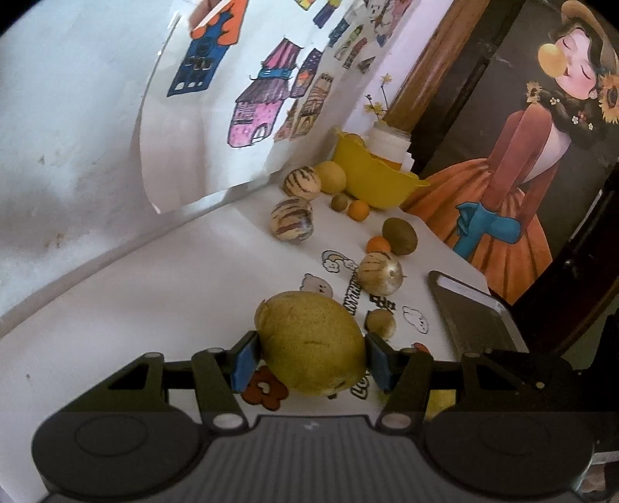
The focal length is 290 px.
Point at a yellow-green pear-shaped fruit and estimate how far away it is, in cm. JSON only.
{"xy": [310, 341], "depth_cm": 12.6}
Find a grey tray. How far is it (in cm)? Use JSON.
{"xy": [476, 321], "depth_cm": 38.5}
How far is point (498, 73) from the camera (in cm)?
58.1
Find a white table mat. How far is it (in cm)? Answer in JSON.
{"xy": [174, 294], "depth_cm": 18.0}
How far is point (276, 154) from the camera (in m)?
0.325
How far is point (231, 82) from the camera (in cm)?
17.1
